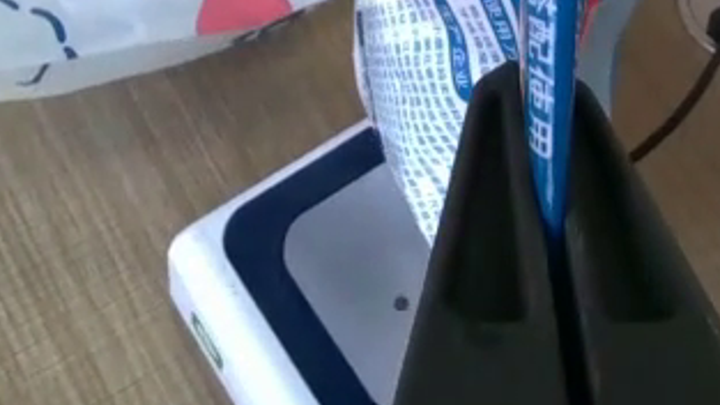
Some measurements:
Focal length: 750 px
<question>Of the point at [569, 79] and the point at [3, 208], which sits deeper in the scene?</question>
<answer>point at [3, 208]</answer>
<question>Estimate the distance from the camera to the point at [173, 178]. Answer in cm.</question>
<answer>28</answer>
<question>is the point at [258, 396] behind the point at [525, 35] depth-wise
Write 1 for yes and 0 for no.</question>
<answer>1</answer>
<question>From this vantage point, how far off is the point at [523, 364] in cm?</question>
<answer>8</answer>
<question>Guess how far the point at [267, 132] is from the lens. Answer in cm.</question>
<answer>29</answer>
